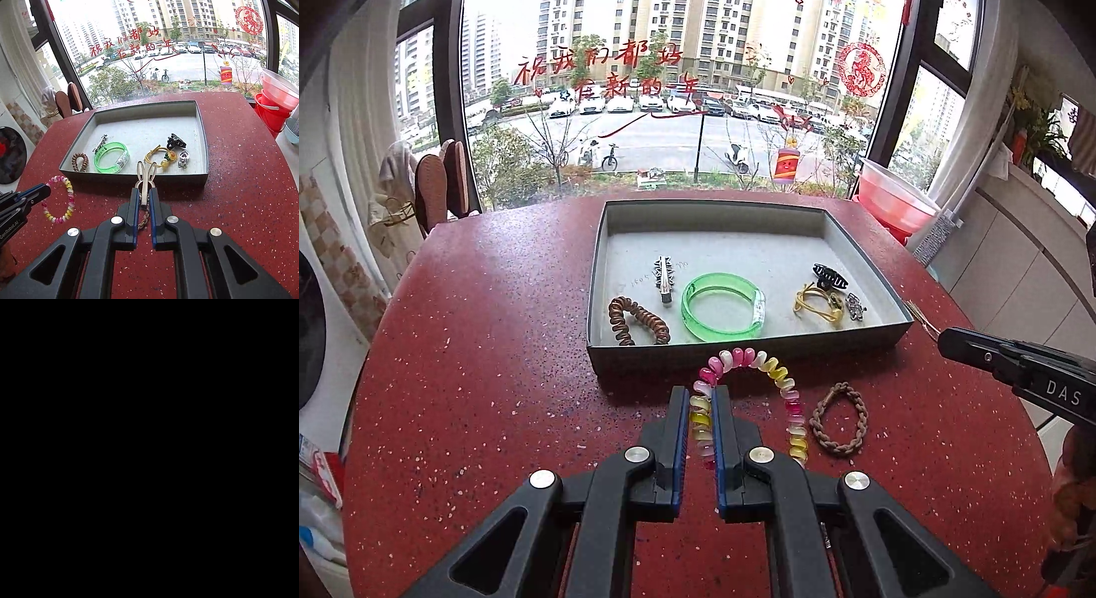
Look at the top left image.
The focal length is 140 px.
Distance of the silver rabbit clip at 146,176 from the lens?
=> 14.0 cm
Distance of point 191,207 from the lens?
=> 19.5 cm
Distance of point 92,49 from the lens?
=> 87.2 cm
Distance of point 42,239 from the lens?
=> 18.4 cm
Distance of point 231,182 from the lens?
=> 20.6 cm
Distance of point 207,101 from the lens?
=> 38.0 cm
